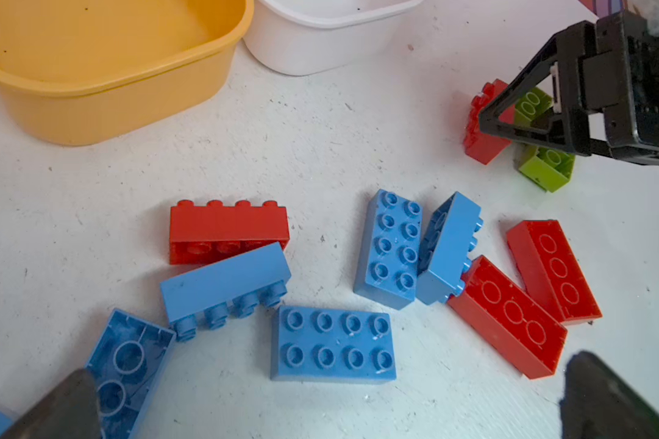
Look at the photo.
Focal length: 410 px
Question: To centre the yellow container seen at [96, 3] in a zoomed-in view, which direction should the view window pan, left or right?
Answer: left

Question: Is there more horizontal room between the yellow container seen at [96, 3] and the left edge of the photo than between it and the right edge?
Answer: no

